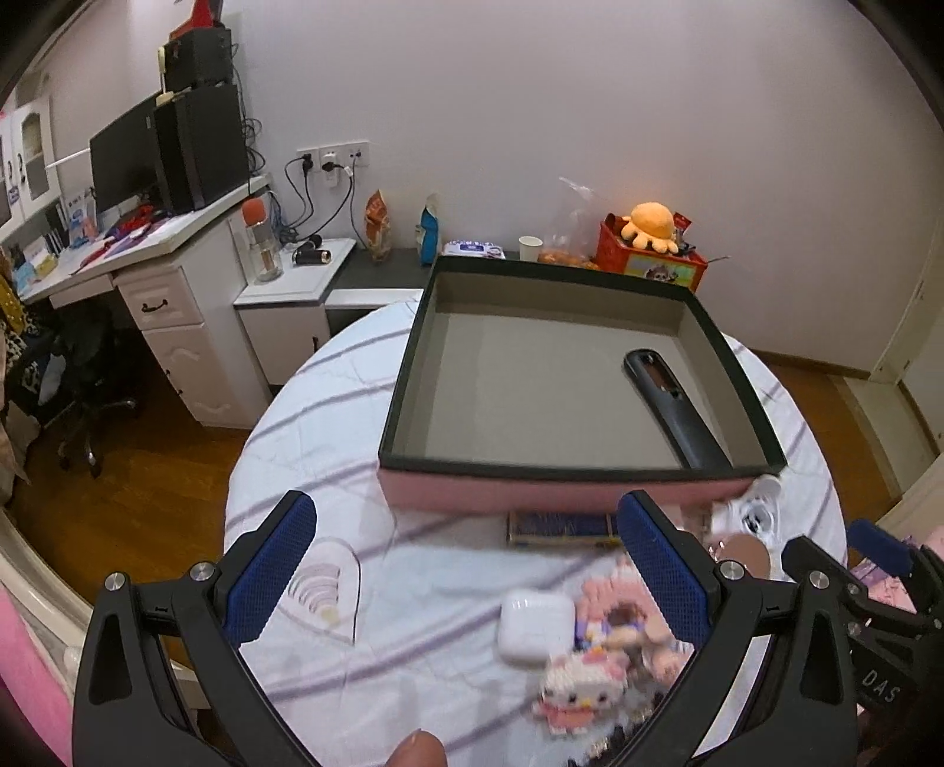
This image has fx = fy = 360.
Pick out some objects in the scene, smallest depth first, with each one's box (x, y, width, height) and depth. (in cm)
- pink box: [379, 257, 407, 257], 29.6 cm
- orange octopus plush toy: [621, 202, 57, 52], 89.4 cm
- clear bottle: [247, 222, 36, 61], 92.3 cm
- red box: [594, 214, 114, 79], 99.9 cm
- blue snack bag: [416, 193, 25, 73], 102.3 cm
- white paper cup: [519, 236, 24, 25], 105.2 cm

